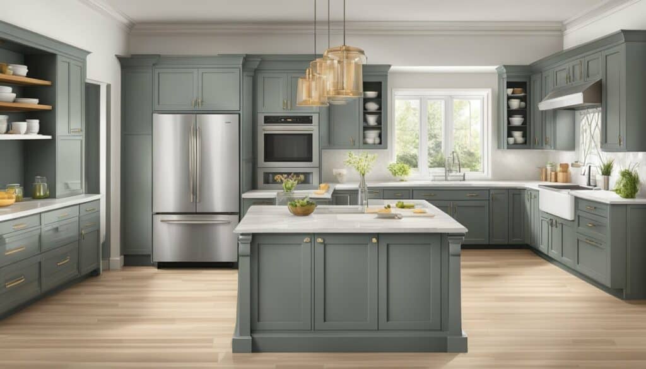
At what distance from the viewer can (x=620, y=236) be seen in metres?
5.25

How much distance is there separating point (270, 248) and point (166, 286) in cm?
232

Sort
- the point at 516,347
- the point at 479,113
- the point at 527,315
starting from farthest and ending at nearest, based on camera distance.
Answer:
the point at 479,113, the point at 527,315, the point at 516,347

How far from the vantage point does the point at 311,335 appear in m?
3.94

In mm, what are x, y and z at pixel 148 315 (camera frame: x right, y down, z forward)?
(-1415, 1065, 4758)

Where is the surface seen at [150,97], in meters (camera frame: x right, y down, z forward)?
(-2.00, -1.01, 6.80)

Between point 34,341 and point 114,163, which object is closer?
point 34,341

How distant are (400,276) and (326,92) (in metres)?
1.33

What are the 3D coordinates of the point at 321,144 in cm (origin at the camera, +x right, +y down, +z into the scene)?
(-2, -49, 719)

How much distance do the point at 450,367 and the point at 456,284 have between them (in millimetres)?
542

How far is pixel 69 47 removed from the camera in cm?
550

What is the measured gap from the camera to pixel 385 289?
394 centimetres

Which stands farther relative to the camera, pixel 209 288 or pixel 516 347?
pixel 209 288

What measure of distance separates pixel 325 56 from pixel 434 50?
4435mm

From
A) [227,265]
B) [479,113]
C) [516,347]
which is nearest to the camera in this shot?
[516,347]

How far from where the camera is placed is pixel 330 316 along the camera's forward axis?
13.0ft

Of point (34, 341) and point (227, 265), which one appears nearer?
point (34, 341)

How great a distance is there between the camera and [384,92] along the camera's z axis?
7539 millimetres

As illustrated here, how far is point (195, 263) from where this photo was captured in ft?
22.6

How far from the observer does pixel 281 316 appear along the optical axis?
3.95m

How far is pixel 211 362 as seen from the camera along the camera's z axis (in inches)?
146

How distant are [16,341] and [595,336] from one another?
408cm

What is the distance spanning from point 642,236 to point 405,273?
105 inches
